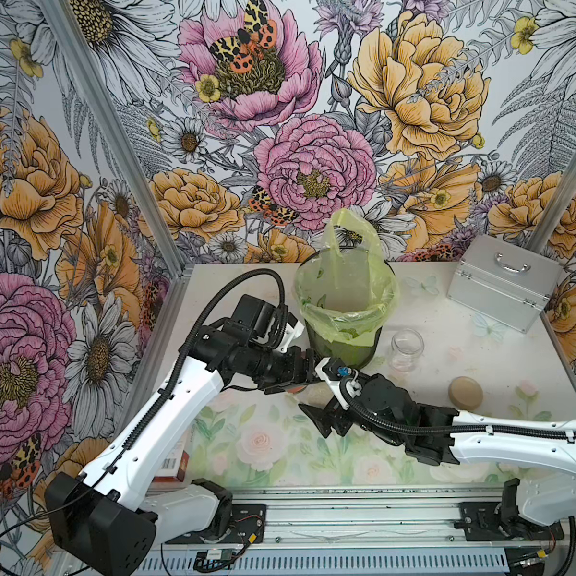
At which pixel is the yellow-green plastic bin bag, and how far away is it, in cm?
(347, 289), 98.7 cm
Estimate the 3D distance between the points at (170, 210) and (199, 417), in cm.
62.1
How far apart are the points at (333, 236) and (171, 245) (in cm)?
61.4
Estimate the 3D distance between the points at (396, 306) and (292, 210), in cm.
49.7
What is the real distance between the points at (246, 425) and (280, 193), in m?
0.642
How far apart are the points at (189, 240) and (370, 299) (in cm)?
67.5
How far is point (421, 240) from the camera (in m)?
1.203
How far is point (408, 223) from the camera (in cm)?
115.3
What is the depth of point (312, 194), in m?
1.069
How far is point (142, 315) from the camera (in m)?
1.062
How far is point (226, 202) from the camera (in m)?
1.086
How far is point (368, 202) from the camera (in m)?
1.086
